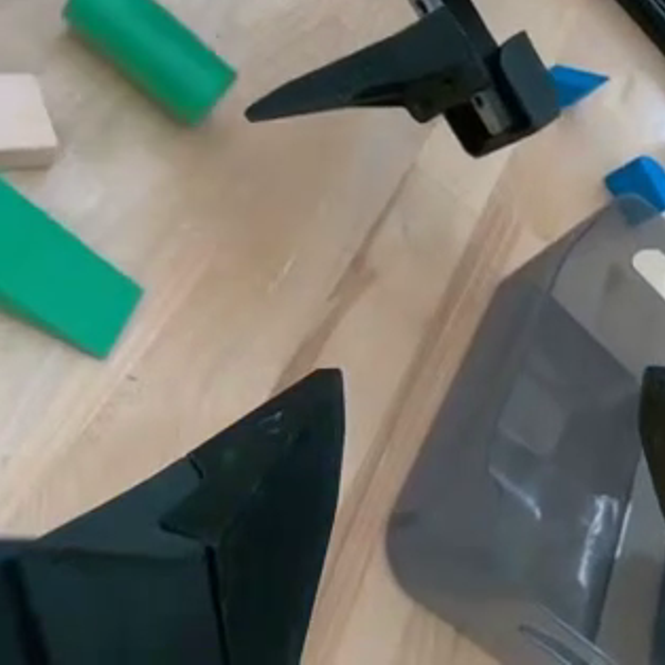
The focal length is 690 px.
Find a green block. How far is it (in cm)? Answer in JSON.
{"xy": [3, 253], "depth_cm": 21.0}
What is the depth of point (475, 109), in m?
0.276
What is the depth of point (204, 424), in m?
0.247
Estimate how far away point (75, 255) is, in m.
0.228
